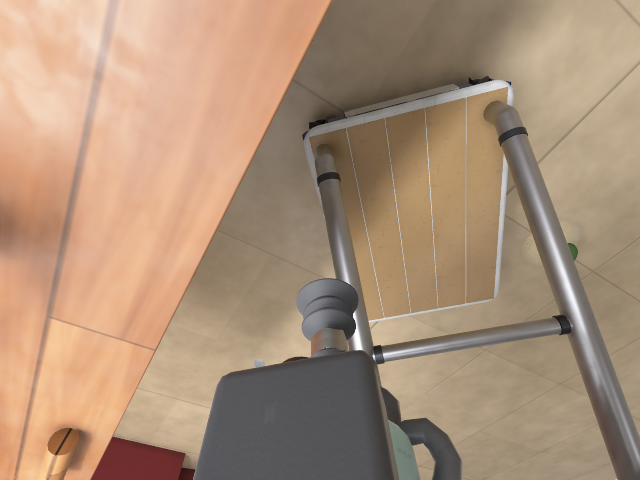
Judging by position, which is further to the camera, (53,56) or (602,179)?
(602,179)

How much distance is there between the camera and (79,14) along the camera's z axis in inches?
7.08

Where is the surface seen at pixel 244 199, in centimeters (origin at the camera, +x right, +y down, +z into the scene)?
(-24.6, -13.2, 108.2)

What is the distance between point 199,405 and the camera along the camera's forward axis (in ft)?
5.825

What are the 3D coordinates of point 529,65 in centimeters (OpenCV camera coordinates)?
(54.9, -45.7, 87.1)

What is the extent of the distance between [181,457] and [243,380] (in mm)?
2529

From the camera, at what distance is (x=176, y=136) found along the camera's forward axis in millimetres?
218

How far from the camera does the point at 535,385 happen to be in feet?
5.618

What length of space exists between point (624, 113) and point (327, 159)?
0.879 meters

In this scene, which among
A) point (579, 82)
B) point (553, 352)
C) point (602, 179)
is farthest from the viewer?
point (553, 352)

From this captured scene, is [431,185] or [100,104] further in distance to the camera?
[431,185]

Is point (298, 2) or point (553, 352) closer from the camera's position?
point (298, 2)

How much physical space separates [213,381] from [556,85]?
70.30 inches

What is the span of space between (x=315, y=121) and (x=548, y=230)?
61.1 cm

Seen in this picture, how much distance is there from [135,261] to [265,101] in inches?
6.79

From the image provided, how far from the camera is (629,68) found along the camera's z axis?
2.883 ft

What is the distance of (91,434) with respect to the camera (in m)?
0.437

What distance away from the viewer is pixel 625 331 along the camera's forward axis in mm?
1481

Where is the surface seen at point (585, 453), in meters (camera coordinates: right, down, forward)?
(1.726, 1.388, 2.164)

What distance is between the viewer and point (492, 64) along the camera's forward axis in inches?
34.21

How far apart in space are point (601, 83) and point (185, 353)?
178.3cm

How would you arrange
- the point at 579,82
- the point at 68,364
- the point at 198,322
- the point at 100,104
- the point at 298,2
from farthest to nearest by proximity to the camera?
the point at 198,322
the point at 579,82
the point at 68,364
the point at 100,104
the point at 298,2

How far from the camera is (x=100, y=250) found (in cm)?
26.9
